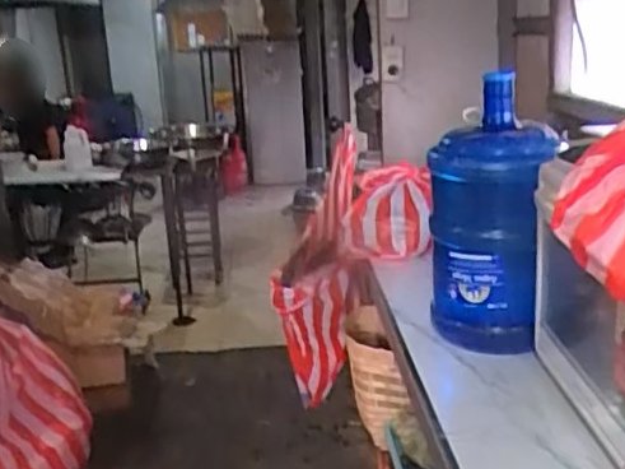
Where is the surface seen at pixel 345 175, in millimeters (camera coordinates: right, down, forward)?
(101, -179, 2360)

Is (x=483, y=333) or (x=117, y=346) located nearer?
(x=483, y=333)

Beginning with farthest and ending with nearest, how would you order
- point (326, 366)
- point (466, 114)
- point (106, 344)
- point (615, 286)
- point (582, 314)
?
point (106, 344), point (326, 366), point (466, 114), point (582, 314), point (615, 286)

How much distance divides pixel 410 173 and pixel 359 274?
305mm

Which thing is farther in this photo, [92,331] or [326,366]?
[92,331]

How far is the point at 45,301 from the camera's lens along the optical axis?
2731 millimetres

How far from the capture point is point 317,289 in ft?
6.15

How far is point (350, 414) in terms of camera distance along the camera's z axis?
247.7 cm

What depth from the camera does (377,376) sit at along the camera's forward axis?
1977 millimetres

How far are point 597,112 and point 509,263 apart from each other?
121.9cm

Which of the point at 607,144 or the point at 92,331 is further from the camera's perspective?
the point at 92,331

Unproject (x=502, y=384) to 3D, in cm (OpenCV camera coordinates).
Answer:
(33.7, 26.6, 137.4)

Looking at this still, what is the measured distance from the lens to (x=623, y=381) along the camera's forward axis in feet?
3.16

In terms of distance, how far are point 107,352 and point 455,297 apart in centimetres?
139.9

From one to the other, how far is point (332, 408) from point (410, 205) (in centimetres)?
88.4

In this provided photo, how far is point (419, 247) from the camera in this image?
198.8 cm

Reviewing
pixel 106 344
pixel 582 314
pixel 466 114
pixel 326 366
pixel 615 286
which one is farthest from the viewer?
pixel 106 344

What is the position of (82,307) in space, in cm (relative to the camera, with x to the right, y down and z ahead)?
(-81.3, 25.9, 281.2)

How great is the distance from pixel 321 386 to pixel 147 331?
733 mm

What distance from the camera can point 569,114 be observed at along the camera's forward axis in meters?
2.35

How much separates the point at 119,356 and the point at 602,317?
1597 millimetres

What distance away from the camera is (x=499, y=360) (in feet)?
4.55

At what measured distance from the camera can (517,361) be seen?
4.503 ft
